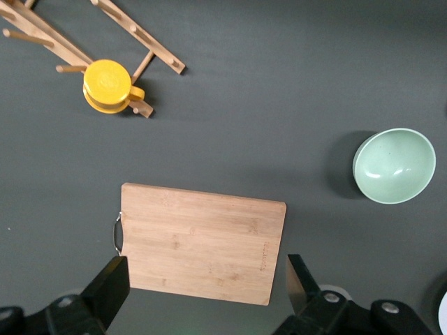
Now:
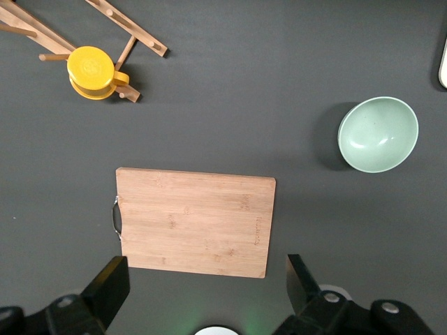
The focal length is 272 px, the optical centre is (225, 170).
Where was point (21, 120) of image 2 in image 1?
[27, 128]
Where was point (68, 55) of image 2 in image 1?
[84, 67]
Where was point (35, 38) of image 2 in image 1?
[52, 47]
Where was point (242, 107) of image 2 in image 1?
[257, 129]
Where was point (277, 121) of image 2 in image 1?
[291, 146]
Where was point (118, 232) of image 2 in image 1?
[118, 250]
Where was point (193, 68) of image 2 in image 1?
[209, 86]
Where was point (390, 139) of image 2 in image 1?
[405, 171]
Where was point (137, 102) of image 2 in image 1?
[150, 118]
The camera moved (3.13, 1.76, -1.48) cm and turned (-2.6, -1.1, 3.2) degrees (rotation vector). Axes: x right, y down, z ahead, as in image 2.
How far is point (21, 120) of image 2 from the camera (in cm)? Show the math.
In image 1: (27, 128)
Lens distortion: small
Corrected for the turn = (27, 128) rotated by (2.6, 1.1, -3.2) degrees = (31, 127)
Disparity in x = 31 − 21 = 10 px
Pixels from centre = 31 − 225 = -194 px
Depth = (focal length × move right − pixels from centre × move ahead) / disparity = (272 × 3.13 − (-194) × (-1.48)) / 10 = (851.36 − 287.12) / 10 = 564.24 / 10 = 56.4 cm
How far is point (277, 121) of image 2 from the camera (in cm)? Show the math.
In image 1: (291, 146)
Lens distortion: small
Corrected for the turn = (291, 146) rotated by (2.6, 1.1, -3.2) degrees = (295, 130)
Disparity in x = 295 − 277 = 18 px
Pixels from centre = 295 − 225 = 70 px
Depth = (focal length × move right − pixels from centre × move ahead) / disparity = (272 × 3.13 − 70 × (-1.48)) / 18 = (851.36 − (-103.6)) / 18 = 954.96 / 18 = 53.1 cm
